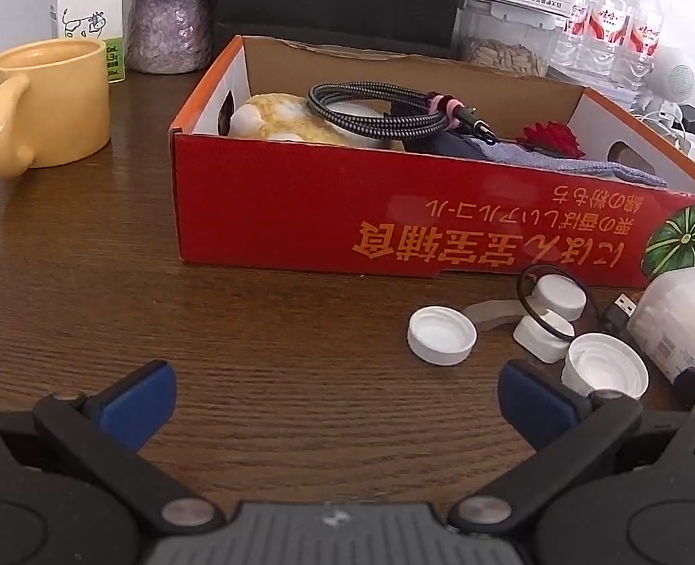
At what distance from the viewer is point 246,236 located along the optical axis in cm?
23.6

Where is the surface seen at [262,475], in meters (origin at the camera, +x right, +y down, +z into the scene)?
(-0.028, 0.066, 0.161)

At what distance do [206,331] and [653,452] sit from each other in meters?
0.176

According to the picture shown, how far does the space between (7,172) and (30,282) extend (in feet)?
0.331

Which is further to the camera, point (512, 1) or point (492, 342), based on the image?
point (512, 1)

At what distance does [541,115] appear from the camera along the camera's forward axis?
0.433 meters

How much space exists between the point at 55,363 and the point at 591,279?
0.277 m

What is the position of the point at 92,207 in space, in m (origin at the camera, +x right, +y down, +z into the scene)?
(-0.154, -0.043, 0.276)

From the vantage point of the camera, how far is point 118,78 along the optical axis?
18.57 inches

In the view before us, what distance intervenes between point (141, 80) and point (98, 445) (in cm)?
51.3

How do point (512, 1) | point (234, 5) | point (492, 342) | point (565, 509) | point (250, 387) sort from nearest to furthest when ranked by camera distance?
point (565, 509) → point (250, 387) → point (492, 342) → point (512, 1) → point (234, 5)

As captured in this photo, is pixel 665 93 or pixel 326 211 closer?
pixel 326 211

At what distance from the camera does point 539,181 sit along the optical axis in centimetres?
22.4

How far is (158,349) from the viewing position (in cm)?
19.9

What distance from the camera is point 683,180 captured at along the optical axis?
0.953ft

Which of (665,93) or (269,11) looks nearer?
(269,11)

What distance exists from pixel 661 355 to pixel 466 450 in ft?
0.381

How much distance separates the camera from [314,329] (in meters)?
0.221

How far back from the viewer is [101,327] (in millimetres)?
203

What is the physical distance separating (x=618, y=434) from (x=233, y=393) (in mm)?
144

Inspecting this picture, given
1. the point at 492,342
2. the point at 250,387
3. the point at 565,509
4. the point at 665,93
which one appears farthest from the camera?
the point at 665,93

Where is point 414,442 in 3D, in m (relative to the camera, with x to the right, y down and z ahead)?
(0.025, 0.059, 0.180)

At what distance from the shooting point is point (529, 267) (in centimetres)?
25.8
